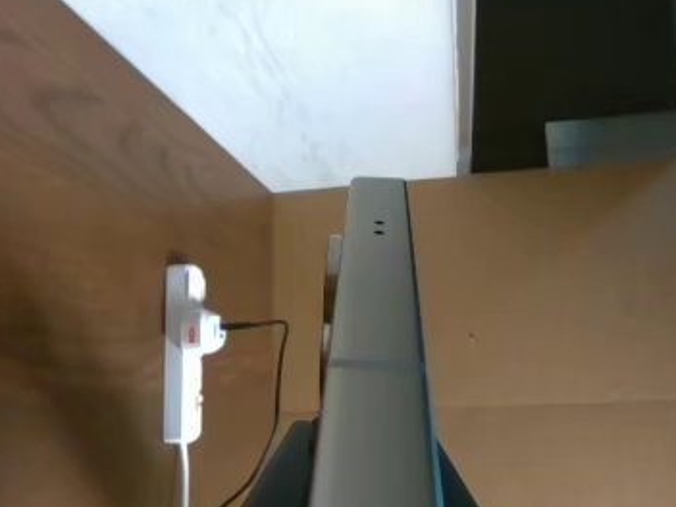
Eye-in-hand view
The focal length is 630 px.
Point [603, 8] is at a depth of 71.1 cm.
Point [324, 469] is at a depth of 6.8 cm.
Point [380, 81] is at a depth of 74.9 cm.
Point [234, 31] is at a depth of 63.4 cm.
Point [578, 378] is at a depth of 100.5 cm.
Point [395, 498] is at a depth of 6.6 cm.
